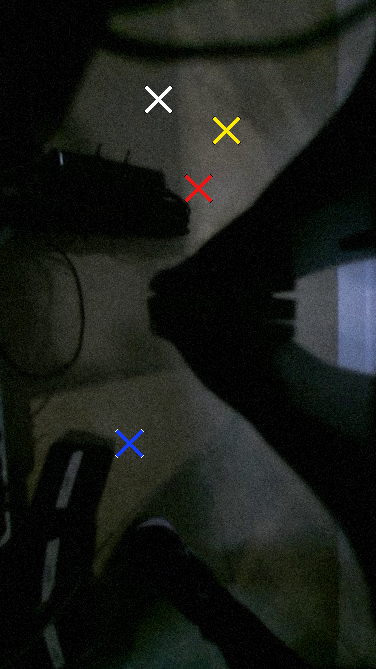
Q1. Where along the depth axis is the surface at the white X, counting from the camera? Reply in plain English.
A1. Around 647 mm.

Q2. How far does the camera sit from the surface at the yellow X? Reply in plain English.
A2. Approximately 754 mm.

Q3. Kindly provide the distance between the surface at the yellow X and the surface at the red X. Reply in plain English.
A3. They're about 164 mm apart.

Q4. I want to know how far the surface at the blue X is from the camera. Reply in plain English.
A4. Somewhere near 688 mm.

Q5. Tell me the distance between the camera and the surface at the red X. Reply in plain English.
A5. Around 732 mm.

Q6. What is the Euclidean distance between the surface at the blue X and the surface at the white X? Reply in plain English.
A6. Just about 677 mm.

